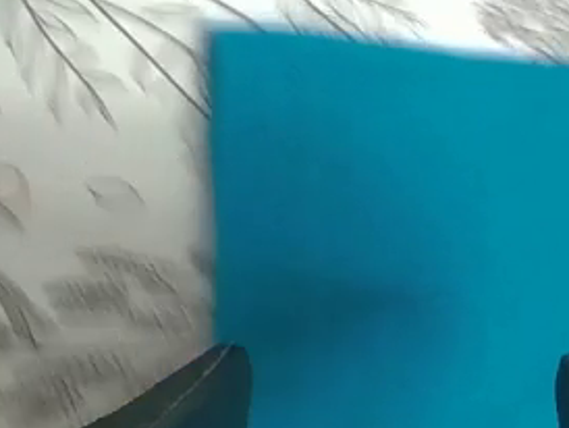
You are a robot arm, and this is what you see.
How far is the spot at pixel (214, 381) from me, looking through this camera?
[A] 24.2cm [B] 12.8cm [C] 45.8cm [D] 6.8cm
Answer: B
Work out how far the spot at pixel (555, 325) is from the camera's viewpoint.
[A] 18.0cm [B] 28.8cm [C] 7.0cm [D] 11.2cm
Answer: A
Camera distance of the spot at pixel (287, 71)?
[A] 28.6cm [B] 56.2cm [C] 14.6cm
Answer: C
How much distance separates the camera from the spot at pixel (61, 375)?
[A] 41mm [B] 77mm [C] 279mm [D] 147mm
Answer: D
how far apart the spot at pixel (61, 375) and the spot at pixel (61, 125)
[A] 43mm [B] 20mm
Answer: A
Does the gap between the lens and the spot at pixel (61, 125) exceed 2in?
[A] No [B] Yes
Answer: B
